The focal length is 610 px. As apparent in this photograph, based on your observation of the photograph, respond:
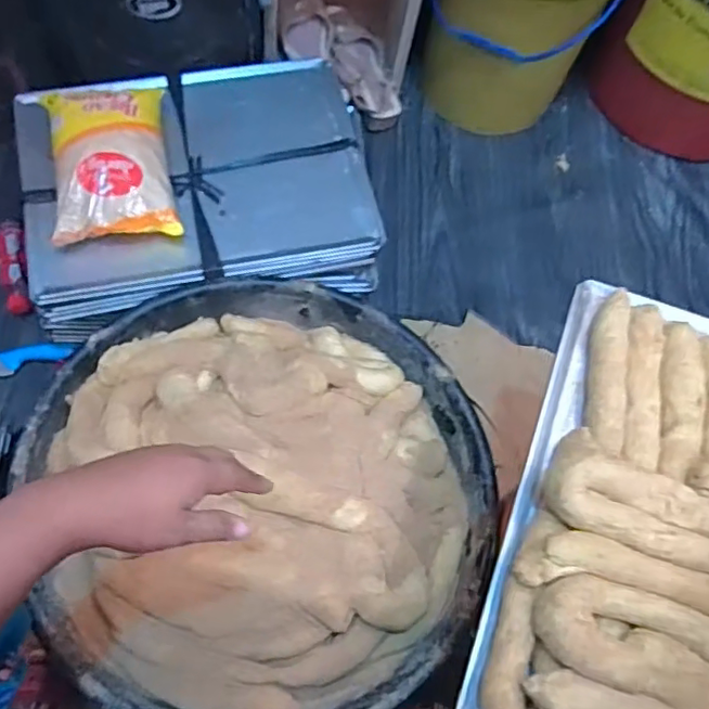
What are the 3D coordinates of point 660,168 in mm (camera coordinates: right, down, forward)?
(530, -313, 1174)

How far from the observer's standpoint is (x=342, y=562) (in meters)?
0.632

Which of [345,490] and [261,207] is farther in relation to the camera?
[261,207]

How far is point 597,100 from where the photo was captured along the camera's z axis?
1.181 meters

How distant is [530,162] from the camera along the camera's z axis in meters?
1.162

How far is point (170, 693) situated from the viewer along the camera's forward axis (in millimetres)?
607

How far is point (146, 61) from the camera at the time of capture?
92.3cm

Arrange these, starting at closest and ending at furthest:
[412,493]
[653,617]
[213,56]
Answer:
[653,617] < [412,493] < [213,56]

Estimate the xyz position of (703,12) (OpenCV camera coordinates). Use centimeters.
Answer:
(48.6, -47.2, 97.8)

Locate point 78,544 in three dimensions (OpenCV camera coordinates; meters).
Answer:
(-0.162, 0.113, 0.336)

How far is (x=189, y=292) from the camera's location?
787 mm

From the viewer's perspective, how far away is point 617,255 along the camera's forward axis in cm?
110.6

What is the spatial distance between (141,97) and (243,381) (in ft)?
1.362

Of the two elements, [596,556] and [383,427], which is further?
[383,427]

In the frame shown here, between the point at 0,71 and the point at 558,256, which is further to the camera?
the point at 558,256

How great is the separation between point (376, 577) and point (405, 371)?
28.0 centimetres

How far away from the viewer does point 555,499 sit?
1.682 feet

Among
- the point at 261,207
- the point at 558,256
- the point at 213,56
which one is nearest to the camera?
the point at 261,207

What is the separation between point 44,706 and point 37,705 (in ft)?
0.038

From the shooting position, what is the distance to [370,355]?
812 millimetres

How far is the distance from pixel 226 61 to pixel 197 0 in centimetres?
8.9

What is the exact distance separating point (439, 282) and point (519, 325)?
0.146m

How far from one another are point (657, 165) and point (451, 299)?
0.473m
